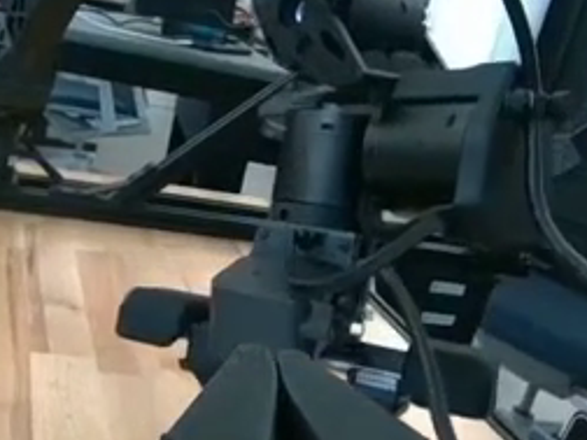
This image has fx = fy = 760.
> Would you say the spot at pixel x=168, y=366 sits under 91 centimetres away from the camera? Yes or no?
yes
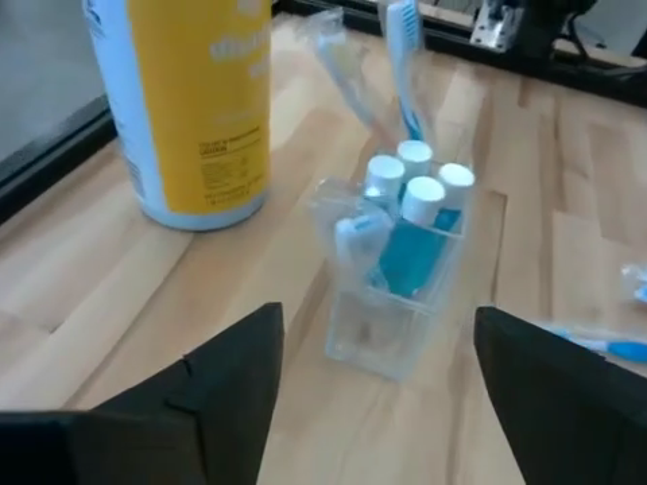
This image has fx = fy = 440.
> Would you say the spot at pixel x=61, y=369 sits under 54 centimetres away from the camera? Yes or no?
yes
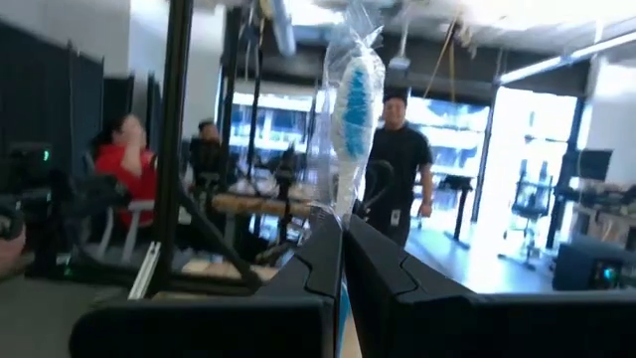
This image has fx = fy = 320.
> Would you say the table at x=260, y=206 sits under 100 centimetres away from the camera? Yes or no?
no
